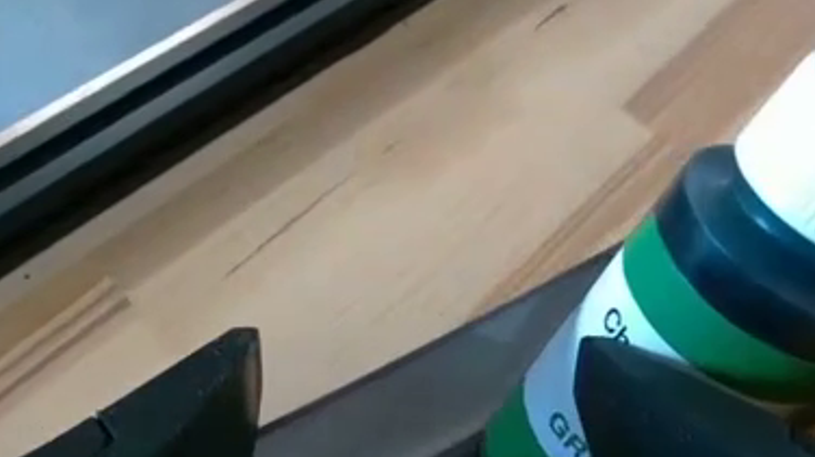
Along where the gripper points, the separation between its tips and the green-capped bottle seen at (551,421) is 1.2cm.
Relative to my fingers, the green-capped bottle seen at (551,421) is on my right.
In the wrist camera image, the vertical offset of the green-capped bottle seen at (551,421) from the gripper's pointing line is 1.7cm down.
